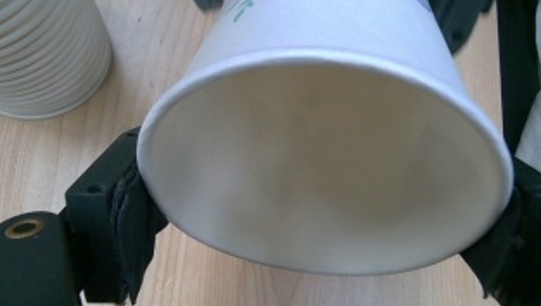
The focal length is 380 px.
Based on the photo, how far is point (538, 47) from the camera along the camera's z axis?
267mm

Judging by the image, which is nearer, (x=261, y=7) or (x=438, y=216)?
(x=261, y=7)

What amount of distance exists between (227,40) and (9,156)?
165 mm

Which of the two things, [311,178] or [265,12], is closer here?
[265,12]

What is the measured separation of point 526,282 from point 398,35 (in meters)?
0.057

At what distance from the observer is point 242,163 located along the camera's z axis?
0.326 feet

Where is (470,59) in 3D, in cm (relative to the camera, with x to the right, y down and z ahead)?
(12.5, -5.8, 23.6)

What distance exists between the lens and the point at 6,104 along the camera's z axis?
161mm

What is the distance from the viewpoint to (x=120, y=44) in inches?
7.70

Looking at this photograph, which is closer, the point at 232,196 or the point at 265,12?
the point at 265,12

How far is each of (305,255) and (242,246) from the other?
0.016m

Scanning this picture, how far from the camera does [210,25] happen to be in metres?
0.207

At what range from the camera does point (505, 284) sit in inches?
3.03

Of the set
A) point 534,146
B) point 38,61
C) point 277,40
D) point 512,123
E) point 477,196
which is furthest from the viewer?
point 512,123

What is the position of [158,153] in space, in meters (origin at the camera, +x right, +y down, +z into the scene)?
(-0.024, 0.000, 0.078)

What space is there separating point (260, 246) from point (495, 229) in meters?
0.053

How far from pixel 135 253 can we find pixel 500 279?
0.247 ft

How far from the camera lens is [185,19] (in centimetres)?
20.5

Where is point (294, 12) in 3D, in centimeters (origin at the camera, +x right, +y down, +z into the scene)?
(0.4, -2.3, 6.0)

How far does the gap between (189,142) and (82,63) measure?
4.17 inches

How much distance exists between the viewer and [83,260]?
0.072 metres

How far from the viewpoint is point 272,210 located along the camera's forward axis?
0.330 ft

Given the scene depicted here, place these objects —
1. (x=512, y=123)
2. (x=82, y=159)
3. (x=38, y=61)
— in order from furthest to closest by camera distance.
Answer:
(x=512, y=123)
(x=82, y=159)
(x=38, y=61)
